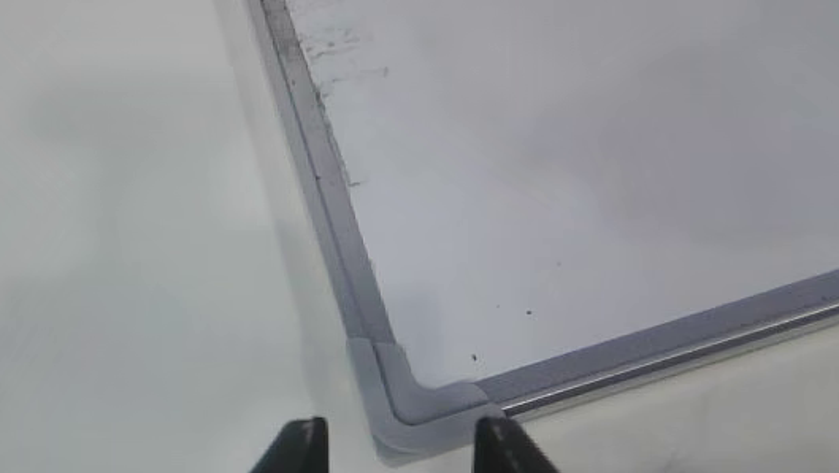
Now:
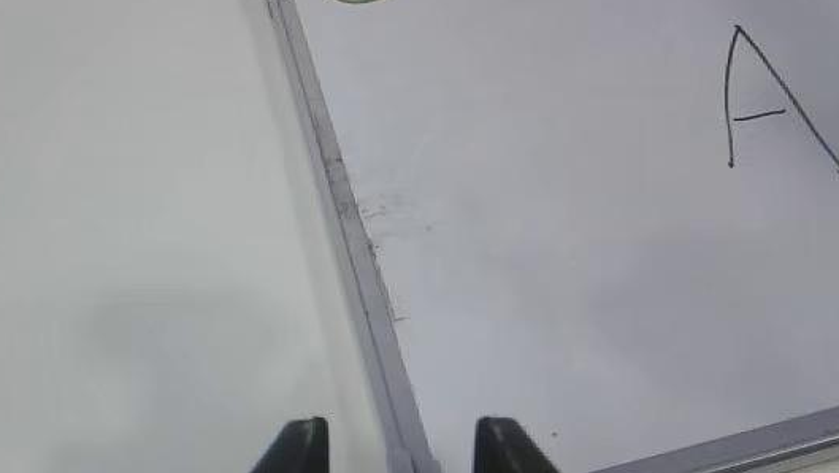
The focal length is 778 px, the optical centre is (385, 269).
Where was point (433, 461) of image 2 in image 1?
[397, 346]
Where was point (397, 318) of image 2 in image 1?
[351, 183]
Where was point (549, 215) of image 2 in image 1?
[525, 50]
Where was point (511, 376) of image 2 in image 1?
[482, 248]
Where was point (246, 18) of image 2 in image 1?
out of view
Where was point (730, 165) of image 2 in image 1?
out of view
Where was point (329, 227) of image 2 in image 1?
[267, 71]
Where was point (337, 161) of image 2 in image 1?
out of view
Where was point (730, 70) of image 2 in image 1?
out of view
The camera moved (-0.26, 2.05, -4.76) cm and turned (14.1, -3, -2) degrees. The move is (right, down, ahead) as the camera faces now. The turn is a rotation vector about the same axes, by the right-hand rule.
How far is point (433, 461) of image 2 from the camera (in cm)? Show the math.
Match in image 1: (397, 346)
Lens distortion: small
Corrected for the turn = (397, 346) rotated by (-14.1, 3, 2) degrees = (434, 550)
Parallax in y = 550 - 461 = 89 px
Pixels from centre = 550 - 269 = 281 px
Depth = (focal length * move down - pixels from centre * move ahead) / parallax = (778 * 2.05 - 281 * (-4.76)) / 89 = (1594.9 - (-1337.56)) / 89 = 2932.46 / 89 = 32.9 cm
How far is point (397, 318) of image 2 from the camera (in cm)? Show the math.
Match in image 1: (351, 183)
Lens distortion: small
Corrected for the turn = (351, 183) rotated by (-14.1, 3, 2) degrees = (392, 375)
Parallax in y = 375 - 318 = 57 px
Pixels from centre = 375 - 269 = 106 px
Depth = (focal length * move down - pixels from centre * move ahead) / parallax = (778 * 2.05 - 106 * (-4.76)) / 57 = (1594.9 - (-504.56)) / 57 = 2099.46 / 57 = 36.8 cm
